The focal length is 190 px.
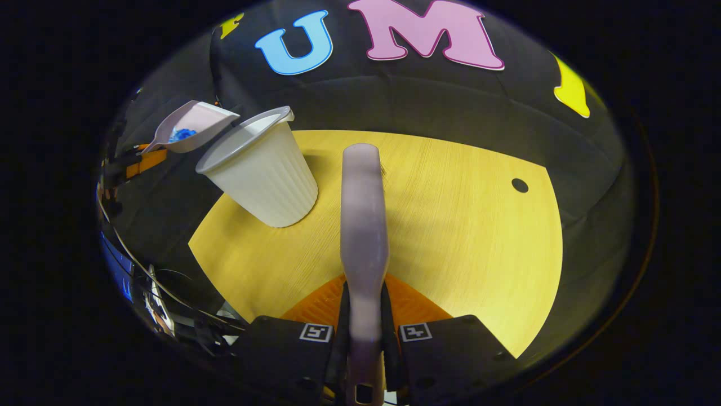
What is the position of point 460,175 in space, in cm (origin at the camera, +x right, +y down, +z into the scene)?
(25.0, -9.3, 40.0)

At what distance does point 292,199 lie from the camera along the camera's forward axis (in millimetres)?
346

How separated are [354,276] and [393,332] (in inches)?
1.99

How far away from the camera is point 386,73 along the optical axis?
32.8 centimetres

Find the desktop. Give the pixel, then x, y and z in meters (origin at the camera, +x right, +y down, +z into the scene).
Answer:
[467,237], at (0.209, 0.066, 0.307)

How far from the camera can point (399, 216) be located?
1.205 ft

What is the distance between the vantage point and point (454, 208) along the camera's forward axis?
35.0cm

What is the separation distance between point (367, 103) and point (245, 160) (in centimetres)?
40.5

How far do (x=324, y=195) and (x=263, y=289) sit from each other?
300 millimetres

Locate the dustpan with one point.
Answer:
(191, 127)

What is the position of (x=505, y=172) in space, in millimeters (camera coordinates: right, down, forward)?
(400, -109, 373)

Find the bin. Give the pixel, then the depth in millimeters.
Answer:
(265,175), 262 millimeters

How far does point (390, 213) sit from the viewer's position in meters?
0.376

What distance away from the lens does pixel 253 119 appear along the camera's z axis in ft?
1.006

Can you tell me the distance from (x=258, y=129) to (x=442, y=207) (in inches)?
17.83

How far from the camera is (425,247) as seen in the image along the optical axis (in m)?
0.316

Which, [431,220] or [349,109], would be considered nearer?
[431,220]

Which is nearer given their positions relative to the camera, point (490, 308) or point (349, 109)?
point (490, 308)

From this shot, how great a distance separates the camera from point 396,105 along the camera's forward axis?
425 millimetres
